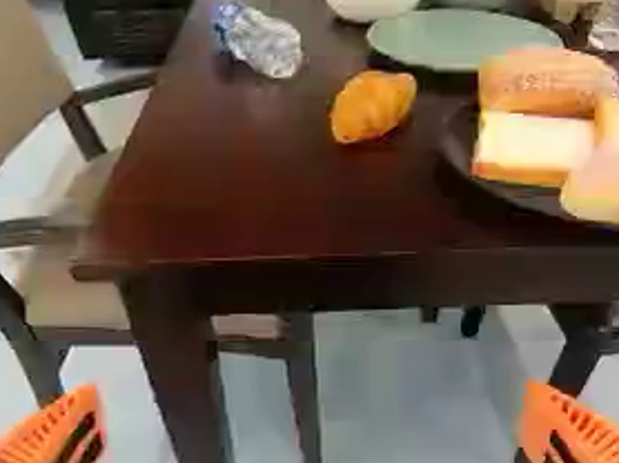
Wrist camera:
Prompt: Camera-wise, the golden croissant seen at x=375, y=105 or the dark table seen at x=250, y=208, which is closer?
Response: The dark table.

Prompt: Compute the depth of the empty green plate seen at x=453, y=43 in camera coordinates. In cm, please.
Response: 70.8 cm.

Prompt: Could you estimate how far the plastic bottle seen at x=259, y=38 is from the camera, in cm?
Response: 60.8 cm.

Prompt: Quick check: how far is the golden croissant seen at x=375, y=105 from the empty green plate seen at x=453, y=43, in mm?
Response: 290 mm.

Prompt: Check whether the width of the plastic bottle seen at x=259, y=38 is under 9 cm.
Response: Yes.

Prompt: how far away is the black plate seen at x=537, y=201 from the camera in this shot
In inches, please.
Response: 16.0 in.

